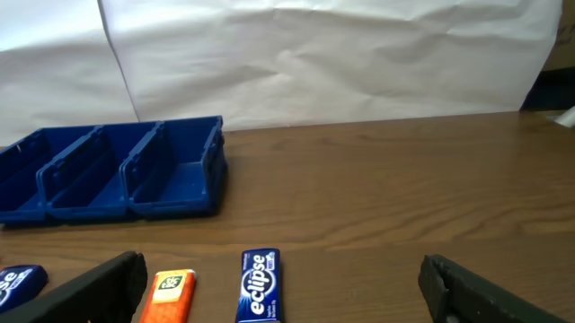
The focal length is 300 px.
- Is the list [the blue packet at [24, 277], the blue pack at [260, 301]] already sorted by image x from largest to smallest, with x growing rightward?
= no
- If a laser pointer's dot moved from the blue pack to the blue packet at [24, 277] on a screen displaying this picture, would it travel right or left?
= left
